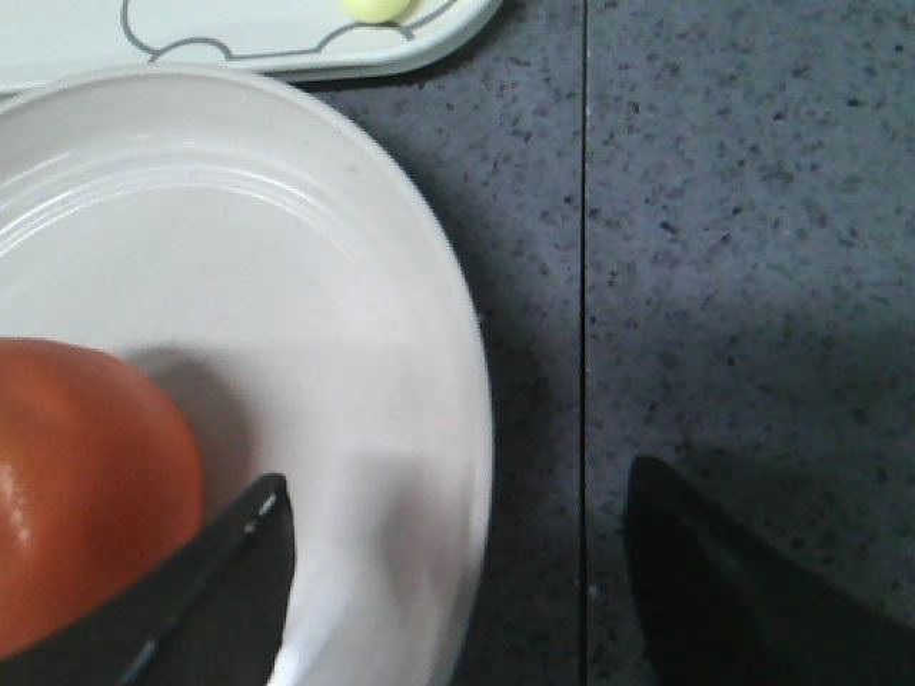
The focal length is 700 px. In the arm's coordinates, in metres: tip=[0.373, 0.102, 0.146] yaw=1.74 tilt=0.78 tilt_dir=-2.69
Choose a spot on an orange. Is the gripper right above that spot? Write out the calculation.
Orange: pixel (100, 458)
Going straight down, the gripper lands at: (476, 521)
Error right in the picture ≈ -0.061 m
Error up in the picture ≈ 0.011 m
Picture right, in the arm's axes = (cos(yaw), sin(yaw)) = (cos(1.74), sin(1.74)) = (-0.168, 0.986)
Picture up, in the arm's axes = (-sin(yaw), cos(yaw)) = (-0.986, -0.168)
Move = error right × picture right + error up × picture up = -0.061 × (-0.168, 0.986) + 0.011 × (-0.986, -0.168) = (-0.001, -0.062) m
New position = tip + move = (0.373, 0.102) + (-0.001, -0.062) = (0.372, 0.040) m
Distance to move = √((-0.001)² + (-0.062)²) = 0.062 m
Lined up (within 0.02 m)? 0.062 ≥ 0.02, so no
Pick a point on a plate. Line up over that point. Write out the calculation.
Plate: pixel (205, 227)
Going straight down, the gripper lands at: (476, 521)
Error right in the picture ≈ -0.075 m
Error up in the picture ≈ 0.080 m
Picture right, in the arm's axes = (cos(yaw), sin(yaw)) = (cos(1.74), sin(1.74)) = (-0.168, 0.986)
Picture up, in the arm's axes = (-sin(yaw), cos(yaw)) = (-0.986, -0.168)
Move = error right × picture right + error up × picture up = -0.075 × (-0.168, 0.986) + 0.080 × (-0.986, -0.168) = (-0.066, -0.087) m
New position = tip + move = (0.373, 0.102) + (-0.066, -0.087) = (0.307, 0.015) m
Distance to move = √((-0.066)² + (-0.087)²) = 0.109 m
Lined up already (within 0.02 m)? 0.109 ≥ 0.02, so no
